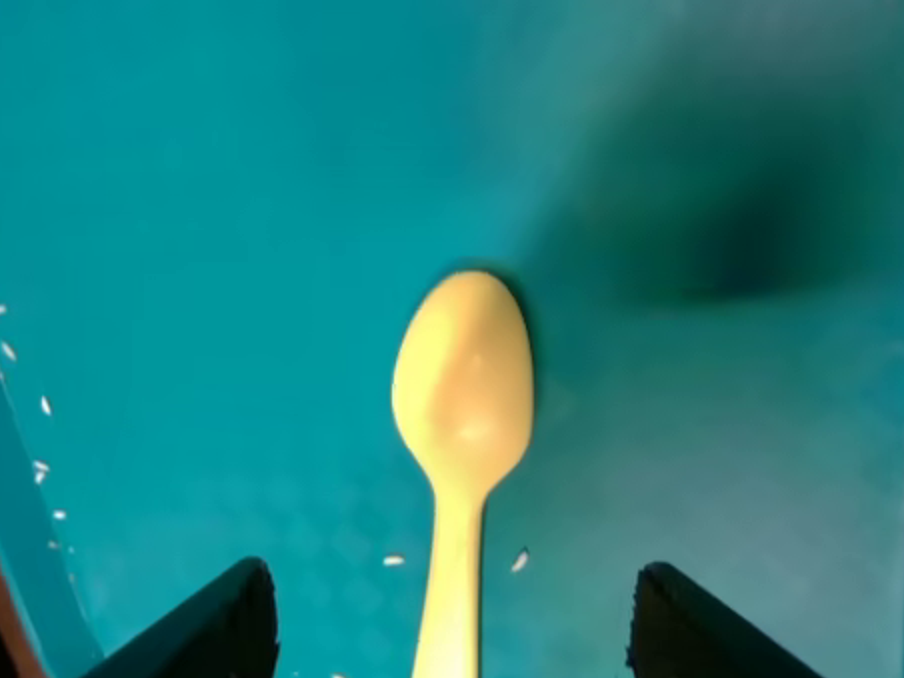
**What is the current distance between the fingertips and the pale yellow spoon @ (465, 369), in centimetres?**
5.9 centimetres

